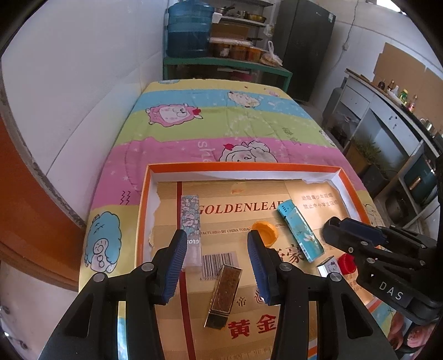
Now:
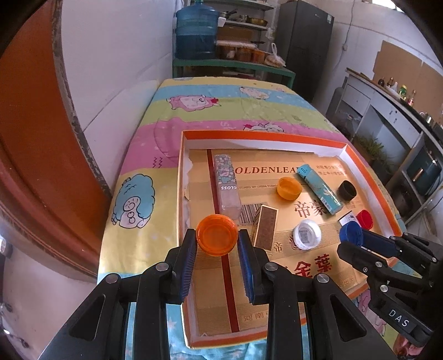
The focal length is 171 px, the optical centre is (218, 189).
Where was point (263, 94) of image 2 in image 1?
[253, 100]
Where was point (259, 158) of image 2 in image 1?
[235, 190]
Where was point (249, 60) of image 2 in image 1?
[244, 59]
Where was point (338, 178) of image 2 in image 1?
[326, 212]
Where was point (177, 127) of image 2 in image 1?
[148, 152]
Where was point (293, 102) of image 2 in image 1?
[286, 109]
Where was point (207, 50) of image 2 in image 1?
[199, 48]
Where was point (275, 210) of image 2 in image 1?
[238, 270]
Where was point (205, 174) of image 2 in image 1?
[172, 215]
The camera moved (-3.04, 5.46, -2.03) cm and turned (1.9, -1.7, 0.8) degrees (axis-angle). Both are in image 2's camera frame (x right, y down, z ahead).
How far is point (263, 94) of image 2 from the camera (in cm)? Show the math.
In image 1: (253, 100)
Lens distortion: too large to triangulate
Depth ≈ 44.9 cm
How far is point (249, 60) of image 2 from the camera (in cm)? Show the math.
In image 1: (244, 59)
Lens distortion: too large to triangulate
Depth ≈ 88.4 cm
